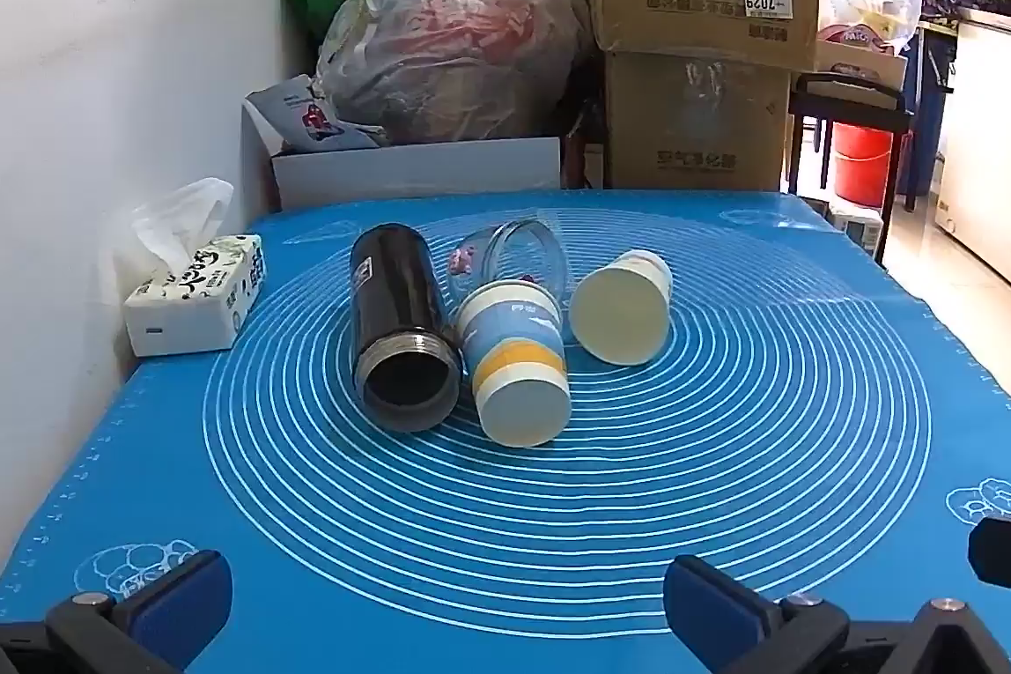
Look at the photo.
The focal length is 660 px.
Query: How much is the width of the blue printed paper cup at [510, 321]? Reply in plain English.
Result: The breadth of the blue printed paper cup at [510, 321] is about 56 mm.
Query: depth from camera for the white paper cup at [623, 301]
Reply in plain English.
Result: The white paper cup at [623, 301] appears at a camera distance of 423 mm.
